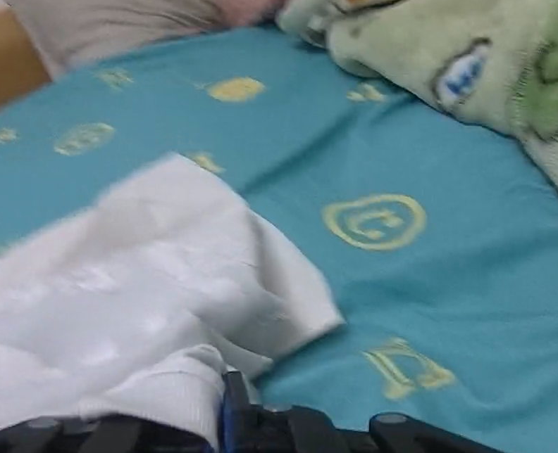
[request] Let me know the depth of the spot at 256,246. Use centimetres.
[reply] 28.8cm
[request] Please give distance of the spot at 448,402 from the spot at 6,195. Use centimetres.
[reply] 50.5cm
[request] Determine whether the spot at 448,402 is positioned at a distance of less than 9.9cm from the camera.
[reply] no
[request] How far apart are the spot at 513,37 and the spot at 150,115 in real space, point to point? Use centimetres.
[reply] 43.2cm
